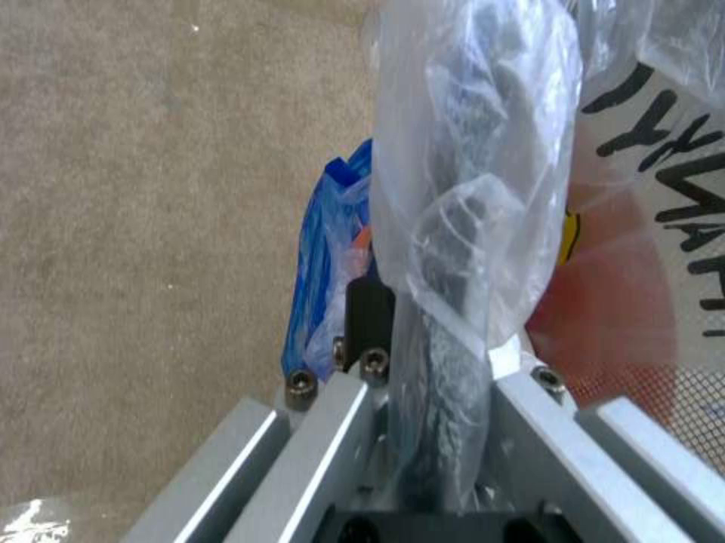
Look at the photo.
Depth-wise, which is further back, the spot at pixel (116, 125) or the spot at pixel (546, 333)? Tell me briefly.

Probably the spot at pixel (116, 125).

Which one's nearer, the spot at pixel (335, 143) or the spot at pixel (585, 293)? Answer in a sentence.

It looks like the spot at pixel (585, 293) is nearer.

Please identify which of the spot at pixel (189, 498) and the spot at pixel (81, 470) is nearest the camera. Answer in a sentence.

The spot at pixel (189, 498) is closer.

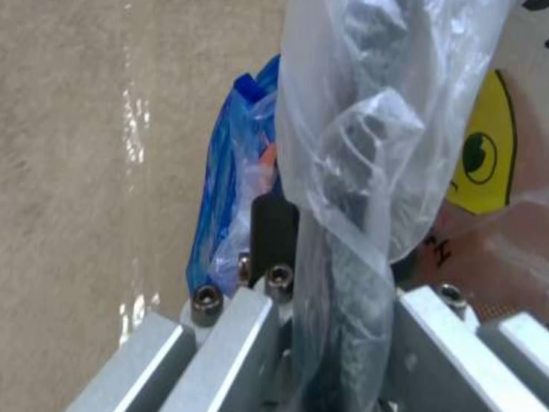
Depth-wise, which is further back, the spot at pixel (3, 84) or the spot at pixel (51, 402)? Tell me briefly.

Probably the spot at pixel (3, 84).

Which one's nearer, the spot at pixel (145, 381) or the spot at pixel (7, 201)? Answer in a sentence.

It looks like the spot at pixel (145, 381) is nearer.

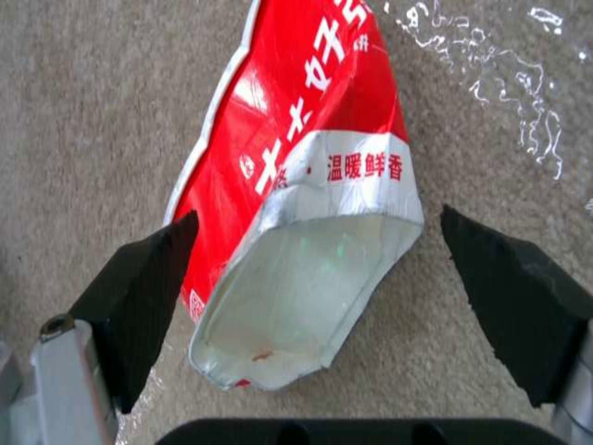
Depth-wise, which is further back, the spot at pixel (60, 103) or the spot at pixel (479, 178)? Tell me briefly.

Probably the spot at pixel (60, 103).

